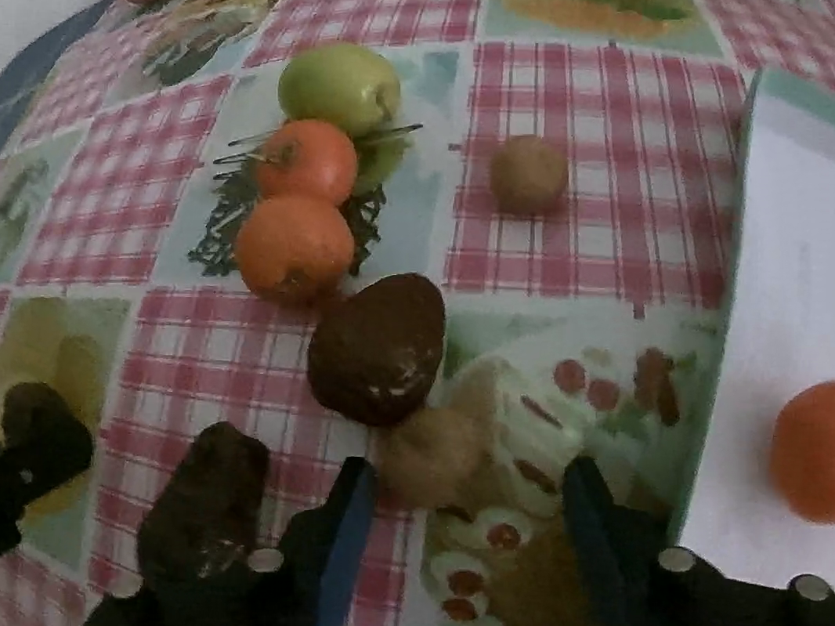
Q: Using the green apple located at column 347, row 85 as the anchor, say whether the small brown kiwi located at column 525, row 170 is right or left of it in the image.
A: right
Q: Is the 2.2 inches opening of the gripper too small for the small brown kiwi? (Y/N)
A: N.
